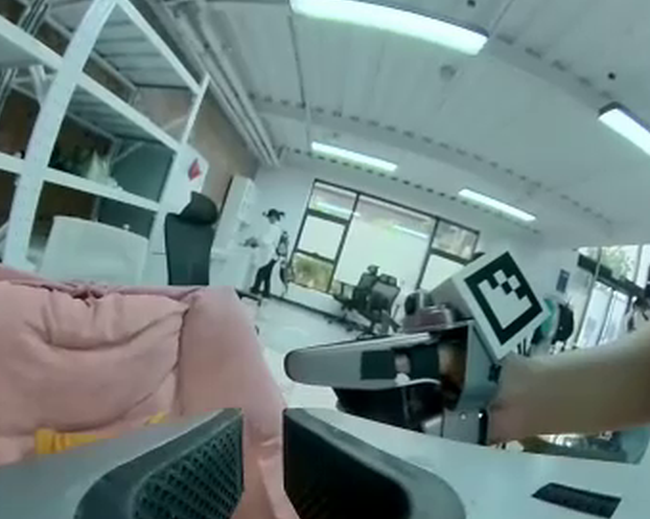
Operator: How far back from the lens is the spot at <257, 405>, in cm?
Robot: 48.2 cm.
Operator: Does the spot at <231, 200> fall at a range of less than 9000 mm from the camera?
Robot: Yes.
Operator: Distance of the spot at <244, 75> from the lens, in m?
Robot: 3.184 m.
